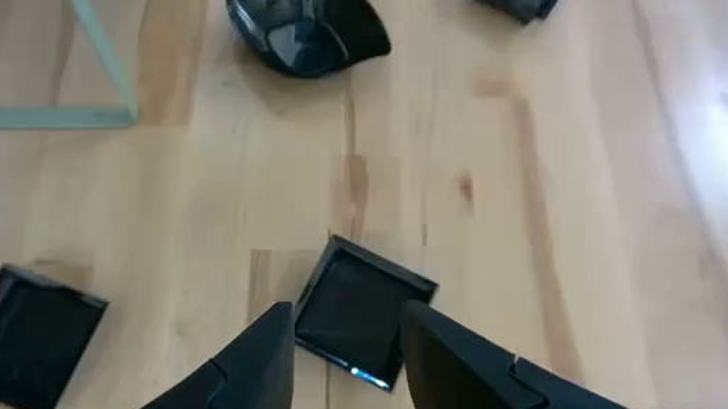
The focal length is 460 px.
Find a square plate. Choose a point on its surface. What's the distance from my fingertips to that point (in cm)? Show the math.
Where the fingertips would meet: at (358, 325), depth ≈ 10.9 cm
Square plate: at (351, 328), depth ≈ 23.7 cm
Ahead = object depth − fingertip depth = 23.7 − 10.9 = 12.8 cm
Right of the fingertips ≈ 0.9 cm
Down from the fingertips ≈ 2.4 cm
Straight-line distance = √(ahead² + right² + down²) = √(12.8² + 0.9² + 2.4²) = 13.1 cm
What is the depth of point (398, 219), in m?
0.268
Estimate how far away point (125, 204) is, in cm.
26.6
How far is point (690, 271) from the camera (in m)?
0.262
